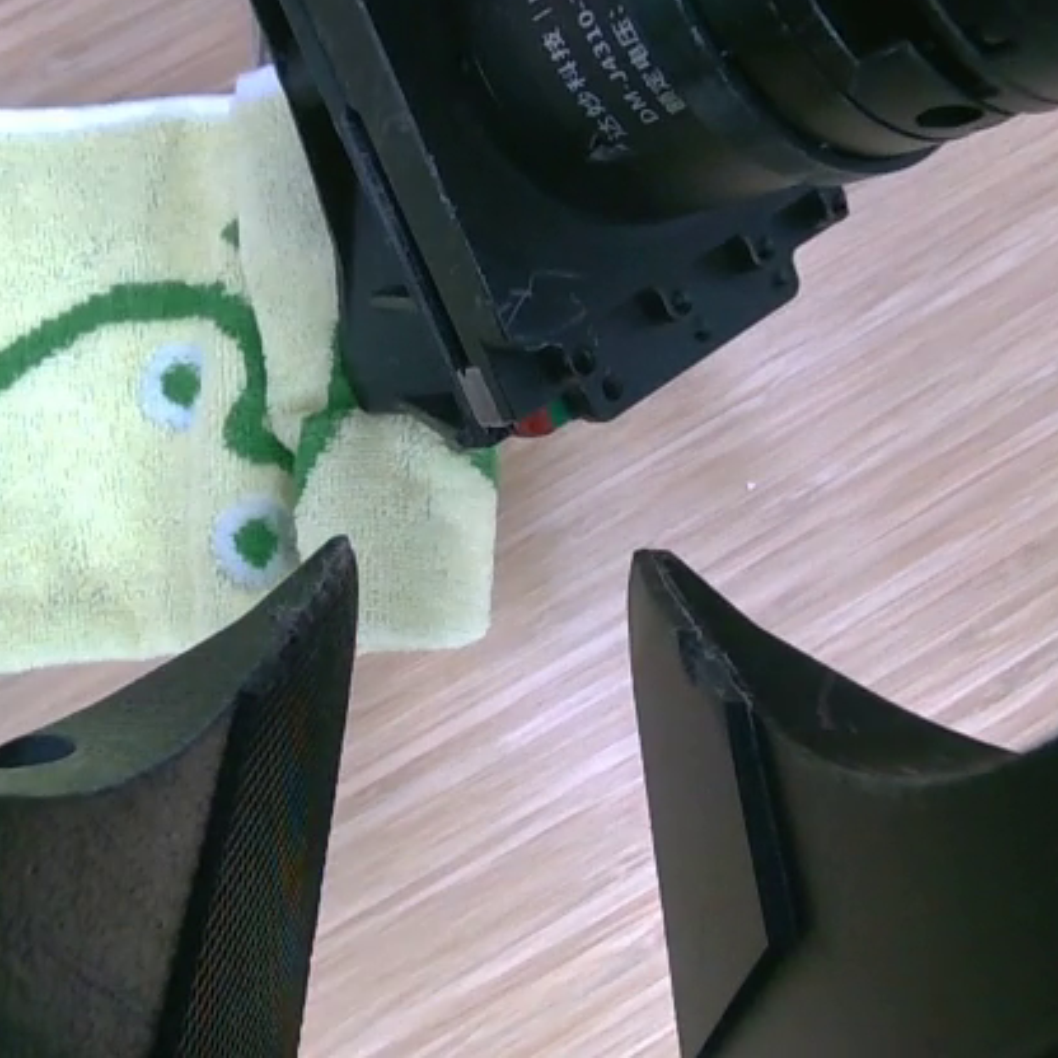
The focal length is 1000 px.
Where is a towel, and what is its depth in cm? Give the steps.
Position in the image: (54, 423)
Endpoints: (82, 108), (137, 660)
Apparent span = √((137 - 82)² + (660 - 108)²) = 555 px
Actual span ≈ 13.3 cm
Distance from the camera = focal length × actual span / apparent span = 1000 × 13.3 / 555 = 24.0 cm
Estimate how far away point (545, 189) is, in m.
0.125
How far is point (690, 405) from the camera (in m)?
0.260
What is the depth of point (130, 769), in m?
0.072
